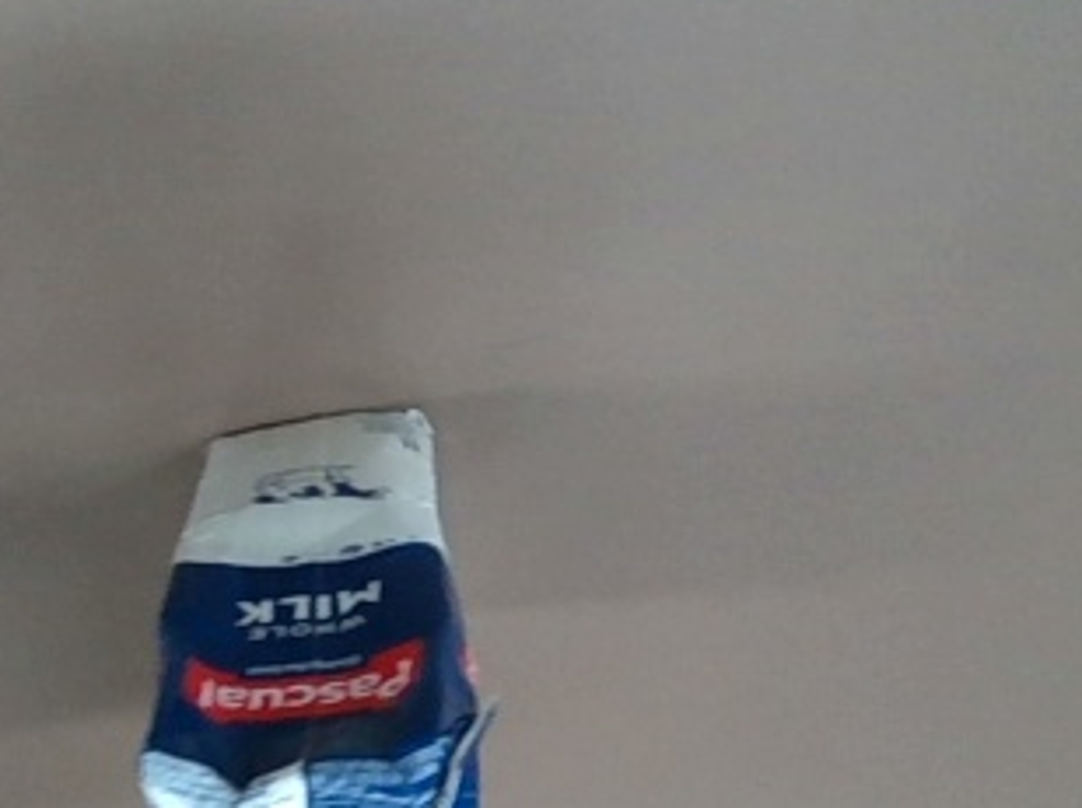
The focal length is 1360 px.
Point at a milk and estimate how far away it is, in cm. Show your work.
Location: (316, 718)
Endpoints: (153, 721), (472, 683)
Size in pixels = sqrt((472 - 153)**2 + (721 - 683)**2) = 321 px
Real size ~ 7.1 cm
Depth = focal length * real size / size in pixels = 1360 * 7.1 / 321 = 30.1 cm
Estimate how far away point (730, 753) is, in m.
0.510
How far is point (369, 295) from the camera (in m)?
0.434
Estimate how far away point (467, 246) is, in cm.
42.9
